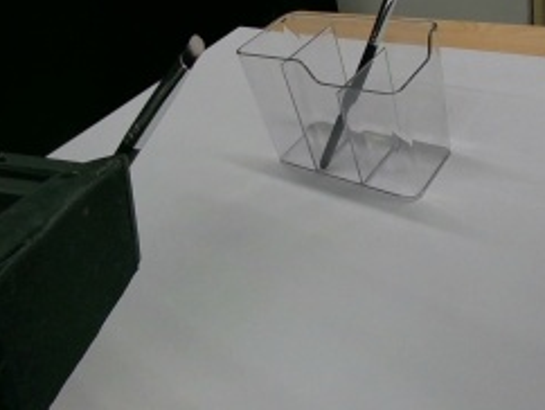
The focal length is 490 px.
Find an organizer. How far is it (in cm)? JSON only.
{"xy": [383, 100], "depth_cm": 28.3}
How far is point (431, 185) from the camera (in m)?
0.333
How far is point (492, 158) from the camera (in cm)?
34.1
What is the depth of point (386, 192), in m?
0.339
